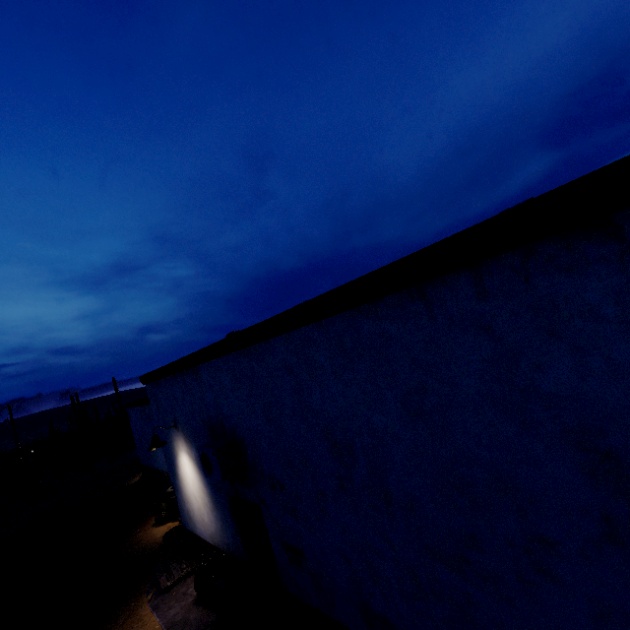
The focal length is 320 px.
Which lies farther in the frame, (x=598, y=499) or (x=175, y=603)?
(x=175, y=603)

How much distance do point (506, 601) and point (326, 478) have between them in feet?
6.71

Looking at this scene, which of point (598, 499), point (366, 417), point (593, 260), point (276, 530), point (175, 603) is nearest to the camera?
point (593, 260)

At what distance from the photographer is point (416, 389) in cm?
292

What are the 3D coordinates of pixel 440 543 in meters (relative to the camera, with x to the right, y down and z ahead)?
(1.20, 2.19, 3.01)

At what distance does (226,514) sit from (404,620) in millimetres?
4103

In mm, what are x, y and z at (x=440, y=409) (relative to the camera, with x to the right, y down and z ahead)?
(1110, 832, 2787)

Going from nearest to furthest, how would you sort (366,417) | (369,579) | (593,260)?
(593,260), (366,417), (369,579)

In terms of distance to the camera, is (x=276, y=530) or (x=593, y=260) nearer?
(x=593, y=260)

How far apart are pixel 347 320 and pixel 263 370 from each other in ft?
6.12

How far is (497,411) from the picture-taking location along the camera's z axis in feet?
8.06

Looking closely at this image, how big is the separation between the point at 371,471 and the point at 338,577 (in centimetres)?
195

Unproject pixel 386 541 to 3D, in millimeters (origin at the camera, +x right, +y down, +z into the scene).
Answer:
(792, 2518, 3496)

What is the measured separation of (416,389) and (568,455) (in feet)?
3.72

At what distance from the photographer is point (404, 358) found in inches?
117

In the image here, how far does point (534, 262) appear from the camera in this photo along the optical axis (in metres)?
2.14

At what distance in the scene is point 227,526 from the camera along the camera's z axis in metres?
6.50

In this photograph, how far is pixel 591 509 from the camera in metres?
2.14

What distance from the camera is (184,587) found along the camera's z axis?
734cm

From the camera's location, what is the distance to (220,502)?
21.5 ft

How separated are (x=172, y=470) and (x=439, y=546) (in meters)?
7.66

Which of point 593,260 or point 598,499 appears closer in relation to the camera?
point 593,260

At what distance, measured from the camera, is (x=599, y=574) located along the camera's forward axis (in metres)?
2.16
